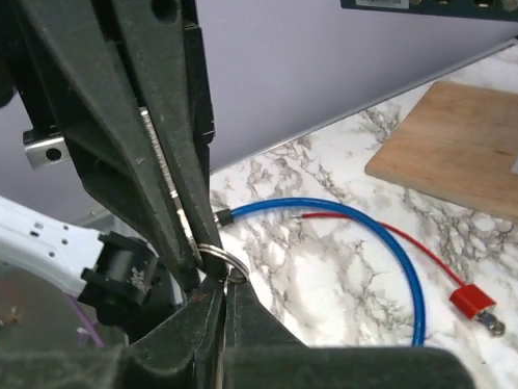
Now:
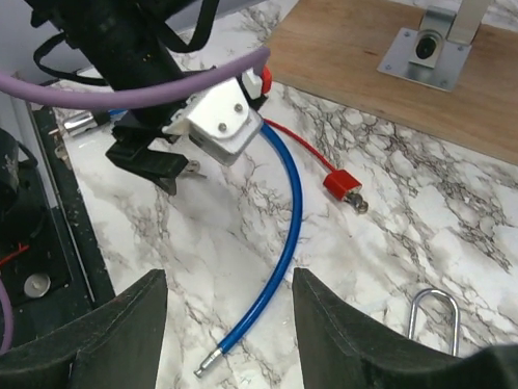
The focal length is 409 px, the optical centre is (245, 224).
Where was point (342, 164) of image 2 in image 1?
[471, 276]
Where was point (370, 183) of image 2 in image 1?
[506, 300]
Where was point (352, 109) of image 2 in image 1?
[482, 214]
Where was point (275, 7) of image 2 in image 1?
[395, 108]
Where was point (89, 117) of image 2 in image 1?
[216, 218]
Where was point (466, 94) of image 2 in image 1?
out of view
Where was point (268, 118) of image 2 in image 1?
[387, 222]
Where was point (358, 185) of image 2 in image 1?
[492, 304]
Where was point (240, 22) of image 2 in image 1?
[358, 124]
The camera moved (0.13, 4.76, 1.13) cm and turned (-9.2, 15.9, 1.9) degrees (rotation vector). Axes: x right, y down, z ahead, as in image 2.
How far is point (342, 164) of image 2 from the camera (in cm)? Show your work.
Match in image 1: (471, 276)
Lens distortion: small
Without the rotation = (471, 276) rotated by (9.2, -15.9, -1.9) degrees = (339, 203)
Shift in y = 203 - 164 = 39 px
Pixels from centre = 203 - 224 = -21 px
Depth = (focal length * move down - pixels from centre * move ahead) / shift = (409 * 4.76 - (-21) * 1.13) / 39 = (1946.84 - (-23.73)) / 39 = 1970.57 / 39 = 50.5 cm
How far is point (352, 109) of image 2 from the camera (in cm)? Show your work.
Match in image 1: (482, 214)
Lens distortion: small
Without the rotation = (482, 214) rotated by (9.2, -15.9, -1.9) degrees = (349, 146)
Shift in y = 146 - 109 = 37 px
Pixels from centre = 146 - 224 = -78 px
Depth = (focal length * move down - pixels from centre * move ahead) / shift = (409 * 4.76 - (-78) * 1.13) / 37 = (1946.84 - (-88.14)) / 37 = 2034.98 / 37 = 55.0 cm
